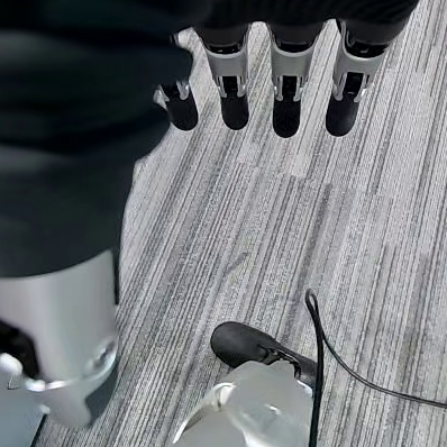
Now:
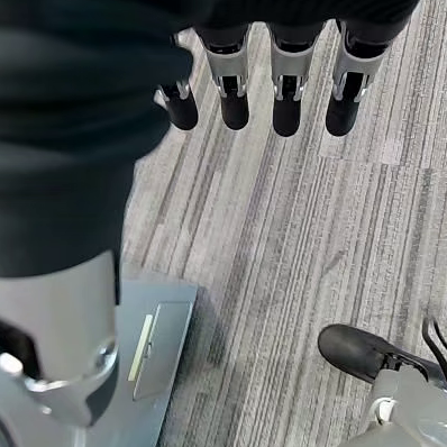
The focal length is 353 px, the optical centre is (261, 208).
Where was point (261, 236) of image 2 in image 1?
[171, 232]
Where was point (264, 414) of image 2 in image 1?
[150, 409]
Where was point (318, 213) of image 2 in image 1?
[229, 215]
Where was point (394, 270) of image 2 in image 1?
[289, 273]
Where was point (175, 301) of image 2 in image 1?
hidden
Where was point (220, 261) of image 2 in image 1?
[128, 253]
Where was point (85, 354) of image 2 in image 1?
on the gripper
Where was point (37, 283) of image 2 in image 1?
on the gripper
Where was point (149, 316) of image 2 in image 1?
hidden
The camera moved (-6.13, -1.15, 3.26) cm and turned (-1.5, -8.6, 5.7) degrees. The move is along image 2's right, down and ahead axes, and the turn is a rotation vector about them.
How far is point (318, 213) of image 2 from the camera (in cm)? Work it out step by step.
Same point in image 1: (229, 215)
Lens distortion: small
Without the rotation = (229, 215) rotated by (1.5, 8.6, -5.7) degrees = (282, 206)
Parallax in x = 282 - 318 = -36 px
Pixels from centre = 282 - 261 = 21 px
Depth = (focal length · move right - pixels from centre · move ahead) / parallax = (353 · (-6.13) - 21 · 3.26) / (-36) = (-2163.89 - 68.46) / (-36) = -2232.35 / (-36) = 62.0 cm
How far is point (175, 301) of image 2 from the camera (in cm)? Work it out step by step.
Same point in image 1: hidden, so can't triangulate
Depth ≈ 58.6 cm
